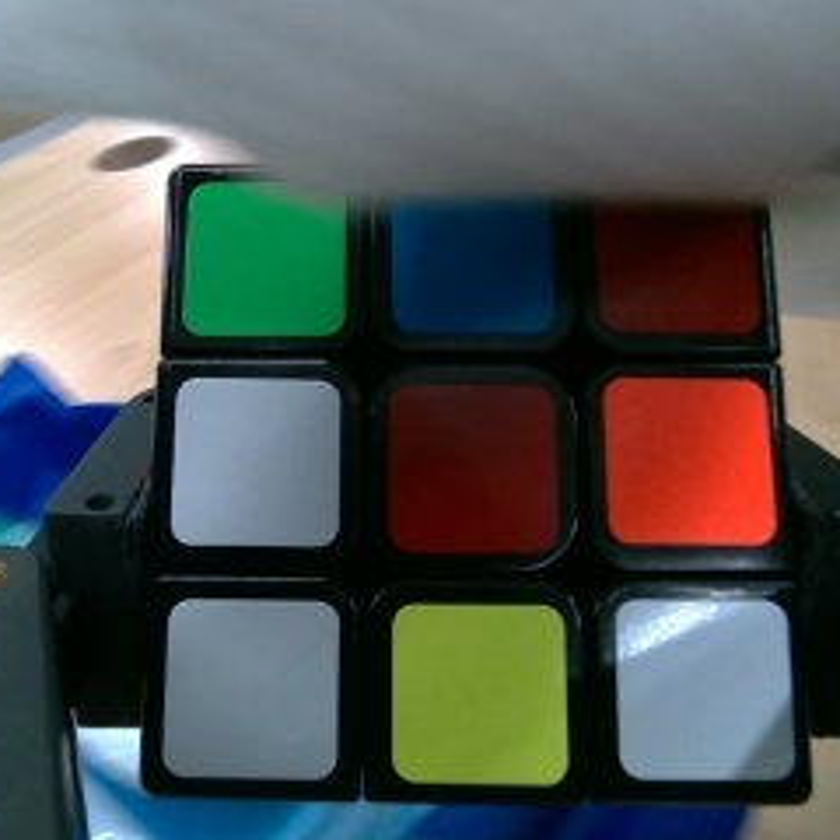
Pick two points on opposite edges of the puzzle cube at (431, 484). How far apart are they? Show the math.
True size ≈ 6.0 cm
Edges: (155, 484), (785, 484)
Apparent size = 785 − 155 = 630 px
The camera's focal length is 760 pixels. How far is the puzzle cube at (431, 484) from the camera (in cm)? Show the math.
Distance = focal length × true size / apparent size = 760 × 6.0 / 630 = 7.2 cm
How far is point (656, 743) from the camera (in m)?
0.068
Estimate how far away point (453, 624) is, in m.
0.071
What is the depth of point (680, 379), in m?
0.072
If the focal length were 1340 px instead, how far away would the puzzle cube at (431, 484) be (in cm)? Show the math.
Distance = focal length × true size / apparent size = 1340 × 6.0 / 630 = 12.8 cm
